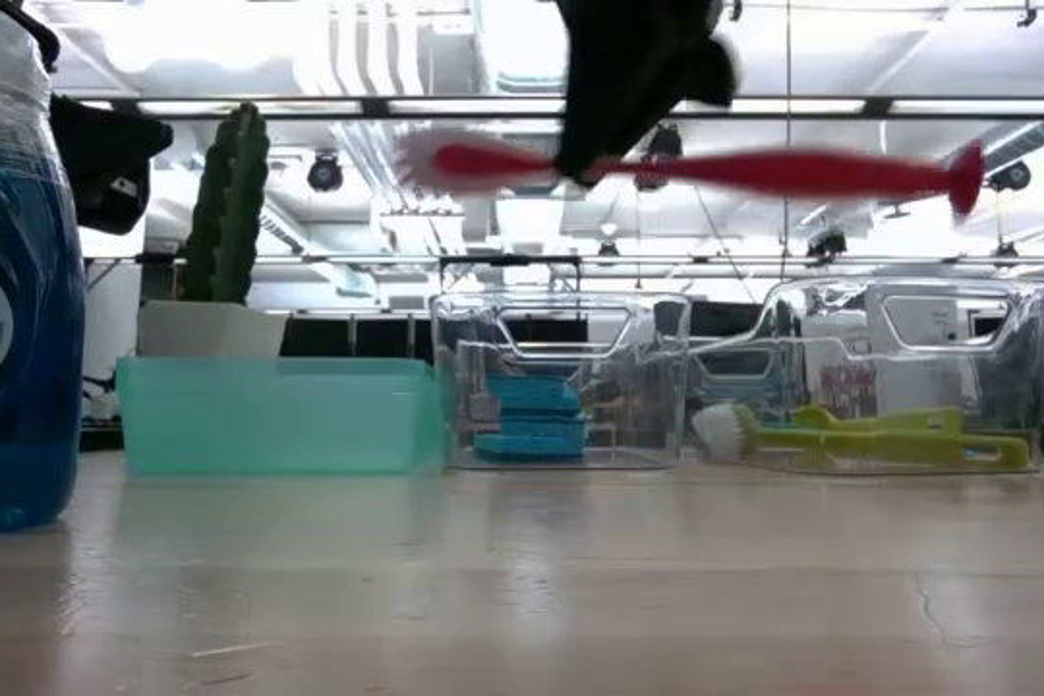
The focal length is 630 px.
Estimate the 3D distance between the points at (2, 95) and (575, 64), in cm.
29.5
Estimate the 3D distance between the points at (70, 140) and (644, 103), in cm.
30.8
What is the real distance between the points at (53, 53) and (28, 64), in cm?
1.7
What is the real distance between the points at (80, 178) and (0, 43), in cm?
8.6
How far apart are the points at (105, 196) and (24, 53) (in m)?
0.094
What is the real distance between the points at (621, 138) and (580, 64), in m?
0.038
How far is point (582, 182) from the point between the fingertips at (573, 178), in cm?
0.5
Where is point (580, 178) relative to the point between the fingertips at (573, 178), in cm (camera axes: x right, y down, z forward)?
0.3, 0.2, -0.7
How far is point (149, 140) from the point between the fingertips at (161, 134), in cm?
0.8
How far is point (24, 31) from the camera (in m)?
0.369
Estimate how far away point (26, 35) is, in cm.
37.1
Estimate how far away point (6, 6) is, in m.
0.354
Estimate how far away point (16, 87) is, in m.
0.334
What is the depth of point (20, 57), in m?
0.372
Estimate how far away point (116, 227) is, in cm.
43.0
